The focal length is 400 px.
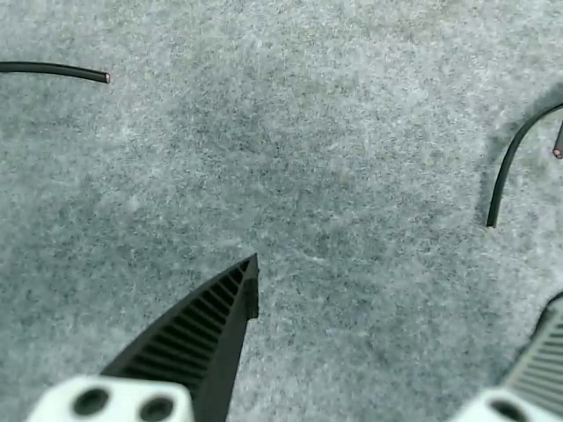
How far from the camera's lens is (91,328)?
0.570 feet

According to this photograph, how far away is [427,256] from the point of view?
0.588 ft

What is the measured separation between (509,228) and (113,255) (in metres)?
0.18

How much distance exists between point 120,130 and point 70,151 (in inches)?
0.99

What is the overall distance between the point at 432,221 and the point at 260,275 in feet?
0.27

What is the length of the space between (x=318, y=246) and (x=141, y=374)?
110mm

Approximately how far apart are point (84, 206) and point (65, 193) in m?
0.01

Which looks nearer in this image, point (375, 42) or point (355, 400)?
point (355, 400)

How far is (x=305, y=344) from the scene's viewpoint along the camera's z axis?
172 mm

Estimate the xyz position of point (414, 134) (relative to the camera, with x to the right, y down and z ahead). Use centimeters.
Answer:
(6.4, -3.7, 19.2)

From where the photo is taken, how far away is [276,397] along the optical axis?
0.549ft

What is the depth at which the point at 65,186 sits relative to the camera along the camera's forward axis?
7.42 inches

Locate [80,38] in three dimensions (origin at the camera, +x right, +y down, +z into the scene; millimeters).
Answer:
(-104, -89, 206)

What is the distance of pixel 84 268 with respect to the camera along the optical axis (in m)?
0.18

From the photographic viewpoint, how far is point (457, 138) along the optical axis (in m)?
0.19

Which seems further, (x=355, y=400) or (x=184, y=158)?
(x=184, y=158)

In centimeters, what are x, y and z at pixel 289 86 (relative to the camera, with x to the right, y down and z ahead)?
(0.4, -6.2, 19.8)

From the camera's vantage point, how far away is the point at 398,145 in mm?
191

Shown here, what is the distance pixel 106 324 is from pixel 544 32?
25.7cm

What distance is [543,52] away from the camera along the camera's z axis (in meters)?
0.20
